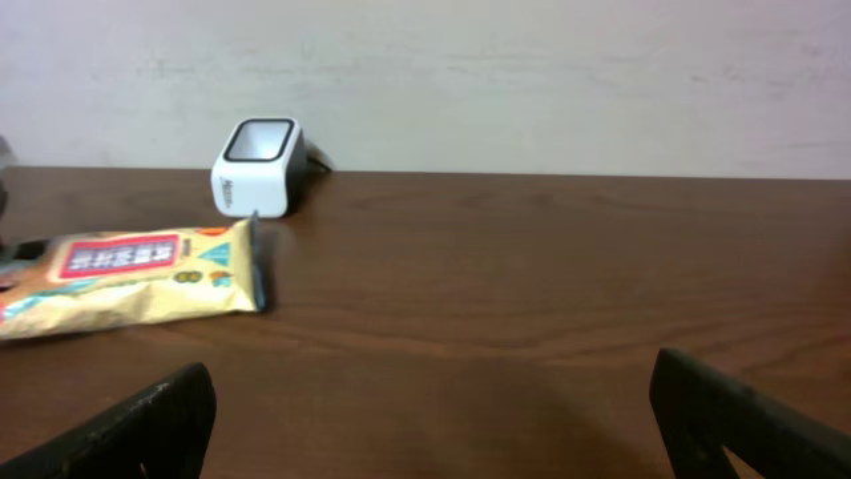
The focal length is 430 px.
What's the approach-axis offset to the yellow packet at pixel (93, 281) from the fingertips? ~22.3 centimetres
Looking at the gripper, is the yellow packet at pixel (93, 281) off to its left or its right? Left
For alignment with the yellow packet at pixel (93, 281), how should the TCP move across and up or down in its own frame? Left: 26.4 centimetres, down: 10.3 centimetres
